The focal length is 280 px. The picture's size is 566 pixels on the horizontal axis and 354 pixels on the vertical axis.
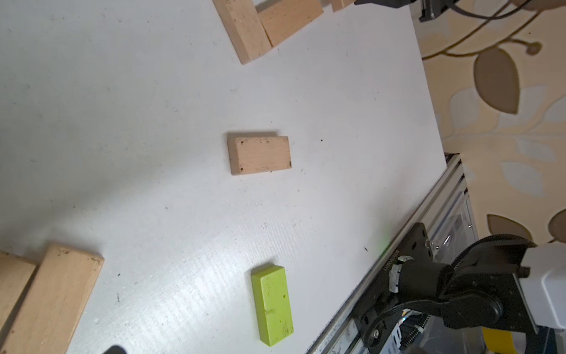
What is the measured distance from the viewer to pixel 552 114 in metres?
0.465

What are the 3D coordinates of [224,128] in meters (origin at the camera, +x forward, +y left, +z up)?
(0.238, 0.051, 0.037)

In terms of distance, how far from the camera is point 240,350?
228 millimetres

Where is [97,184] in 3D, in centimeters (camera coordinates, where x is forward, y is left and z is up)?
(17.3, 12.0, -0.5)

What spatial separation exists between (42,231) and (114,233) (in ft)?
0.124

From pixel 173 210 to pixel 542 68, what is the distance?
55.5 cm

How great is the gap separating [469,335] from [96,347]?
25.05 inches

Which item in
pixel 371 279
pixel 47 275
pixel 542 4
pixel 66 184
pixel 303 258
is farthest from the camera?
pixel 542 4

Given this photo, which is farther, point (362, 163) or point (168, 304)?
point (362, 163)

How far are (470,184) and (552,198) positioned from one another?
118mm

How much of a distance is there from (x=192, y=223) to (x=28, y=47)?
5.49 inches

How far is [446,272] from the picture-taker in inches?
13.34

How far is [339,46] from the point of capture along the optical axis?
35.2 cm

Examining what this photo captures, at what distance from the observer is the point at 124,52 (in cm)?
19.3

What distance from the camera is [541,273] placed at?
258 mm

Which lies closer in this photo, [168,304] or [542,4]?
[168,304]

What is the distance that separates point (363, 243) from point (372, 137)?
13.0 centimetres

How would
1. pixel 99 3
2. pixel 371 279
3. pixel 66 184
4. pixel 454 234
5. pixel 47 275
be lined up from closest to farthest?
pixel 47 275
pixel 66 184
pixel 99 3
pixel 371 279
pixel 454 234

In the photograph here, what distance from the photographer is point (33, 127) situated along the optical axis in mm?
156

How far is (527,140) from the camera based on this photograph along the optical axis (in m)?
0.498

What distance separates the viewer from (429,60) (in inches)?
21.41

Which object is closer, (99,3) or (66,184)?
(66,184)

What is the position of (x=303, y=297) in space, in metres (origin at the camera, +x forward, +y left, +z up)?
(0.280, -0.020, -0.117)
